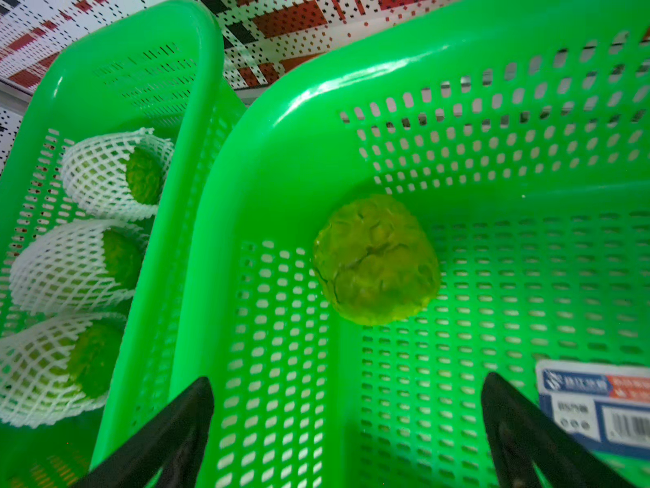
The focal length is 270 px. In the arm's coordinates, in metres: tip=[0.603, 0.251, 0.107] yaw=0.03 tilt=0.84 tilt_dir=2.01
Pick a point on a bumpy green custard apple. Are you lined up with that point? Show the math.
Bumpy green custard apple: pixel (375, 261)
Spot straight below the gripper: (395, 367)
Gap right in the image ≈ 0.006 m (as if seen from straight overhead; perspective puts the point's pixel left of the landing spot)
Gap up in the image ≈ 0.048 m
Image right, in the arm's axes = (cos(yaw), sin(yaw)) = (cos(0.03), sin(0.03)) = (1.000, 0.030)
Image up, in the arm's axes = (-sin(yaw), cos(yaw)) = (-0.030, 1.000)
Move = gap right × image right + gap up × image up = 0.006 × (1.000, 0.030) + 0.048 × (-0.030, 1.000) = (0.005, 0.048) m
Goal = tip + move = (0.603, 0.251) + (0.005, 0.048) = (0.608, 0.299) m
Length of the move = √(0.005² + 0.048²) = 0.048 m
Lined up (within 0.02 m)? 0.048 ≥ 0.02, so no
